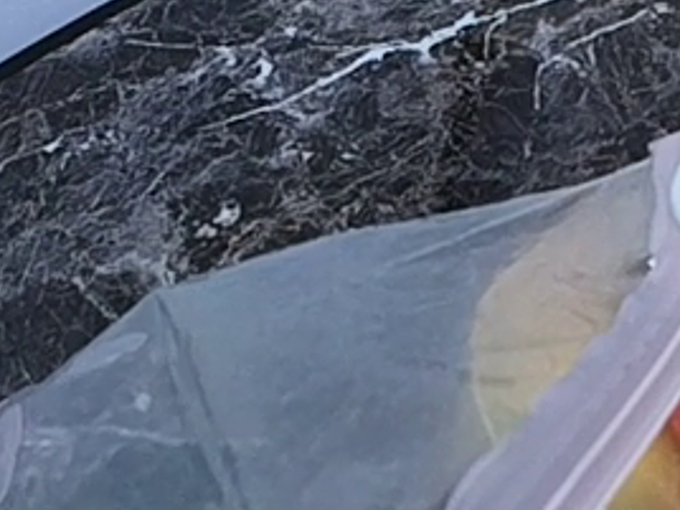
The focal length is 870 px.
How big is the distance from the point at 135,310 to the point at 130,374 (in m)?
0.030

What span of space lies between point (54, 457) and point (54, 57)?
0.255 metres

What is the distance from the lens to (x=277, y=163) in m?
0.463

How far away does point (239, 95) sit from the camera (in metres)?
0.490

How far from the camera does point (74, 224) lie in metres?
0.433

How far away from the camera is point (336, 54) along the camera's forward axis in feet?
1.685

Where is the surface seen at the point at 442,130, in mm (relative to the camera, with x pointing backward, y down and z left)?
(-485, -70, -57)

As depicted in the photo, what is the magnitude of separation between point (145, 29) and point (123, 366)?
22.9 cm

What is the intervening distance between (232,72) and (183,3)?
7.1cm

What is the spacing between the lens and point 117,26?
0.519 metres

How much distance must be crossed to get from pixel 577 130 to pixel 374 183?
0.130m

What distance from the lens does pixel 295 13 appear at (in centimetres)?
53.3

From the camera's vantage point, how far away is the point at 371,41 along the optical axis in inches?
20.57

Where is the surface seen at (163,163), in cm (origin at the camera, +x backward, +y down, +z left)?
(-45.9, -5.0, 9.4)

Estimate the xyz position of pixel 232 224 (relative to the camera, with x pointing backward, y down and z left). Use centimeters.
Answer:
(-43.9, -1.6, 5.4)

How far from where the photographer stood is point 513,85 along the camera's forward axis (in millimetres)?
511

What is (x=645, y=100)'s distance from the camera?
0.514 meters
